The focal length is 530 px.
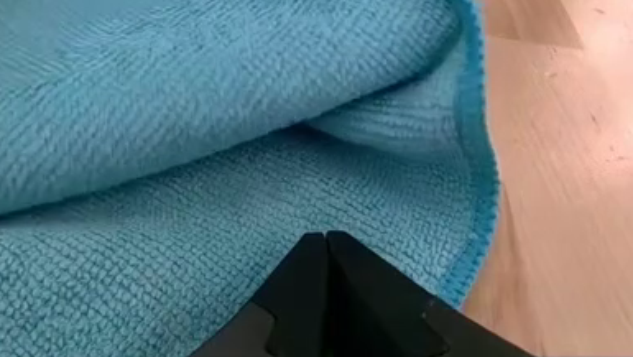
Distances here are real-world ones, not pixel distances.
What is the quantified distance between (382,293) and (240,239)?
3.5 centimetres

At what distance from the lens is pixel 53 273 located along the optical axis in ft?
0.292

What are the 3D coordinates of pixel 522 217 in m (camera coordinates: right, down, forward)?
(0.043, 0.008, 0.116)

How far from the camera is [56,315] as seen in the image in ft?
0.282

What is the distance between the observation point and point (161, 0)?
0.129 meters

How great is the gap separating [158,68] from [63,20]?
40 millimetres

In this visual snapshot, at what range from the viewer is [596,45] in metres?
0.175

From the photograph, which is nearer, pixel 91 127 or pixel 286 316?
pixel 286 316

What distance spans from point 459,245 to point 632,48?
0.115 m

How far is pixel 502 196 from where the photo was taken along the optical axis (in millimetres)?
120

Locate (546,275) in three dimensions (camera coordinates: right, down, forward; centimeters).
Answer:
(4.4, 1.9, 10.6)

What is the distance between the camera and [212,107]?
0.101m

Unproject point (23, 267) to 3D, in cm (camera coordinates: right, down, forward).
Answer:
(-5.1, 1.5, 8.9)

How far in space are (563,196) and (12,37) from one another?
13.2 cm

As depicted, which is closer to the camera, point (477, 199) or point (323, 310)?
point (323, 310)

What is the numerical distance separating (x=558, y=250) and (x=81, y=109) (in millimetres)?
98

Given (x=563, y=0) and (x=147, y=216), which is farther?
(x=563, y=0)

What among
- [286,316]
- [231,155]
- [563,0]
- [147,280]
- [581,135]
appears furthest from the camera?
[563,0]

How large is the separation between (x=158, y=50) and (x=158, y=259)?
1.72 inches

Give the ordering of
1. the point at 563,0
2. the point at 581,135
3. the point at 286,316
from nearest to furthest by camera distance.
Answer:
the point at 286,316 → the point at 581,135 → the point at 563,0

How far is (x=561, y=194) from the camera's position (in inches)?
4.83

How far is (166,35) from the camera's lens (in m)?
0.112

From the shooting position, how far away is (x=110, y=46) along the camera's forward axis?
0.110 m
